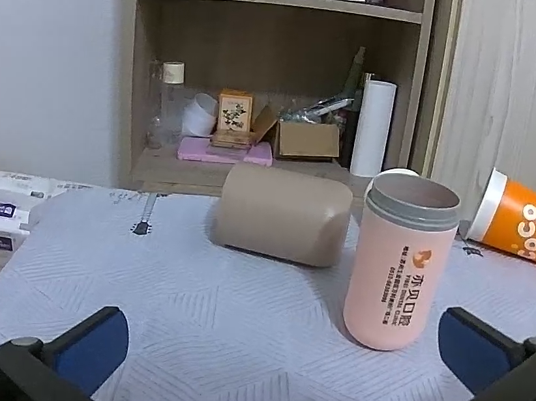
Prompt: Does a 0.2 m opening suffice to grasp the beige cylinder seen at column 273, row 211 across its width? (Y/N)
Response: Y

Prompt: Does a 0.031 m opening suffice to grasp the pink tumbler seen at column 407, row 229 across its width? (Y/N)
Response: N

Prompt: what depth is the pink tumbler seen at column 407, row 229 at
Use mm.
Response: About 280 mm

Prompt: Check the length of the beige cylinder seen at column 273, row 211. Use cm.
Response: About 10.8 cm

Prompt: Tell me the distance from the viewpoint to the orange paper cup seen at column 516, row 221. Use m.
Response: About 0.452 m

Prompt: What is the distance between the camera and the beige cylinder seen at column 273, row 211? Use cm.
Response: About 40.2 cm

